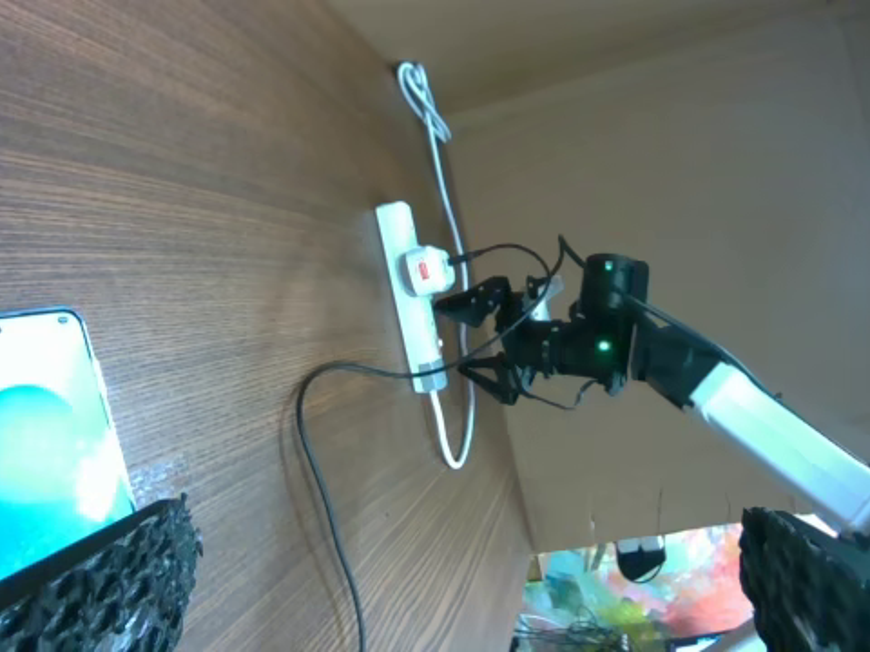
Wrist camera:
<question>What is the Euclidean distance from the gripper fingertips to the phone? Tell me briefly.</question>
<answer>From the fingertips, the distance to the phone comes to 7.7 inches.</answer>
